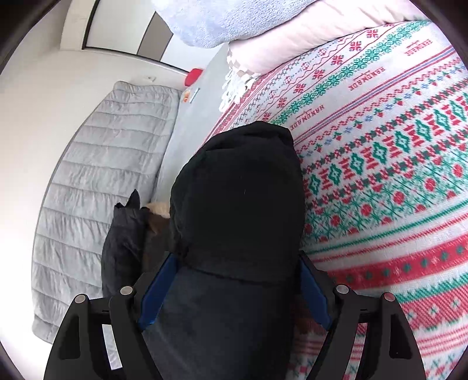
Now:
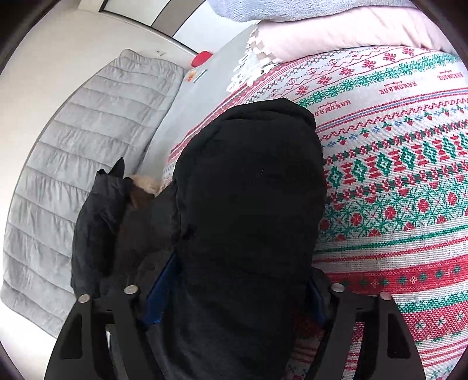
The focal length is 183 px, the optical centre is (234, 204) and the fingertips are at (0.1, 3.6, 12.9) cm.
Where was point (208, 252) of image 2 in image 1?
[204, 262]
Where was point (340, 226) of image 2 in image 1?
[321, 229]
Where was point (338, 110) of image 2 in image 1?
[314, 117]
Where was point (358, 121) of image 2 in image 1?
[331, 125]
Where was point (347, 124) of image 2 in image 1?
[322, 130]
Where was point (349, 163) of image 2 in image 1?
[326, 169]
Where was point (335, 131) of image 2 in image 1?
[312, 139]
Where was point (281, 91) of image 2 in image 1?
[264, 106]
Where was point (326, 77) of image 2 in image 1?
[301, 84]
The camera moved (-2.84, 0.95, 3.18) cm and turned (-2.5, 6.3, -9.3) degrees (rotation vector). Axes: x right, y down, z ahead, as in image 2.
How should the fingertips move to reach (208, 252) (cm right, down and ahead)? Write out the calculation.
Match in image 1: (204, 262)
Lens distortion: small
With the camera's turn undone = (204, 262) rotated by (2.5, -6.3, 9.3) degrees = (175, 247)
Parallax in x = 175 - 208 = -33 px
Pixels from centre = 175 - 234 = -59 px
Depth = (focal length · move right - pixels from centre · move ahead) / parallax = (183 · (-2.84) - (-59) · 3.18) / (-33) = (-519.72 - (-187.62)) / (-33) = -332.1 / (-33) = 10.1 cm
Right of the camera ≈ -1.5 cm
Down from the camera ≈ 2.8 cm
Offset = (right, down, depth) - fingertips = (-1.5, 2.8, 10.1) - (0.1, 3.6, 12.9) = (-1.6, -0.8, -2.8) cm
Between the fingers? maybe
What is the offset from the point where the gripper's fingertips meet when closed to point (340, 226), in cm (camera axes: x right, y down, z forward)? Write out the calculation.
Match in image 1: (321, 229)
Lens distortion: too large to triangulate
Depth ≈ 13.7 cm
Right of the camera ≈ 9.1 cm
Down from the camera ≈ 1.9 cm
Offset = (right, down, depth) - fingertips = (9.1, 1.9, 13.7) - (0.1, 3.6, 12.9) = (9.0, -1.7, 0.8) cm
Between the fingers? no
